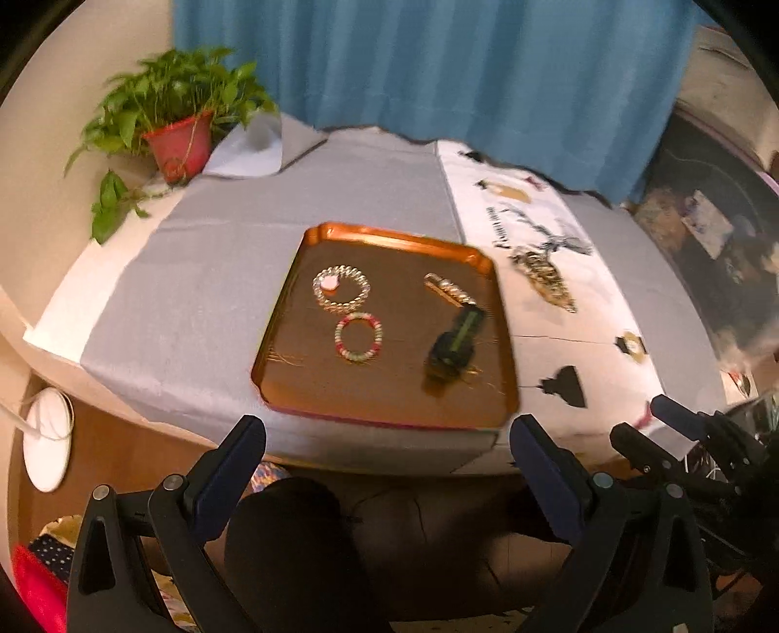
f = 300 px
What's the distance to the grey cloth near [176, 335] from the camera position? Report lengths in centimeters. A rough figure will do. 27 centimeters
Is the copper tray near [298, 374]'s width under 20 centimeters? no
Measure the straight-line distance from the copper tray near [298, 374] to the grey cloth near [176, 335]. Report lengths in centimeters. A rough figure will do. 15 centimeters
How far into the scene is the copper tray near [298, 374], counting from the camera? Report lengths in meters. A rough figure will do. 0.27 meters
